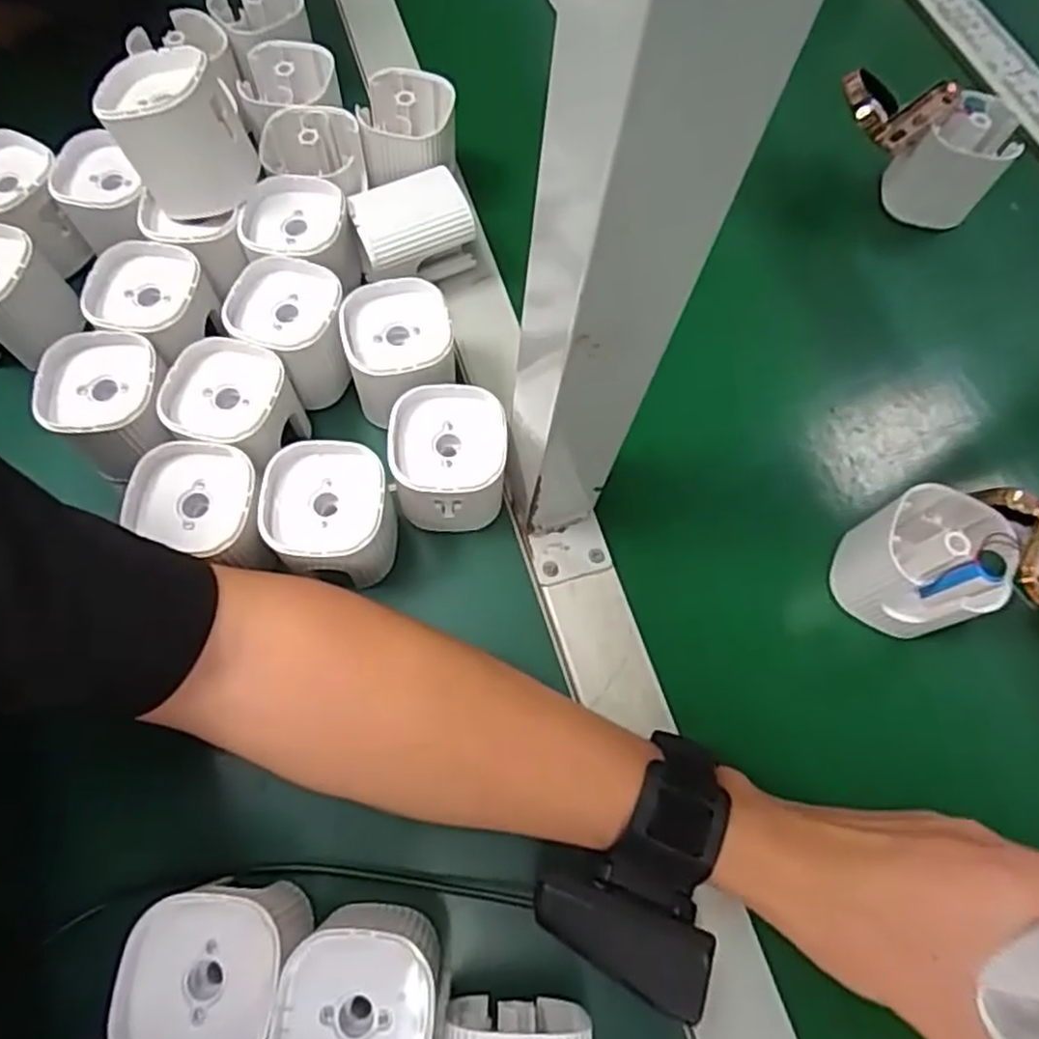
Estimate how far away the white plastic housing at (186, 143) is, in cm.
37.7
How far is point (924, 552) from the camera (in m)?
0.328
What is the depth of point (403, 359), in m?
0.364
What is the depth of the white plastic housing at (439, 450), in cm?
36.7
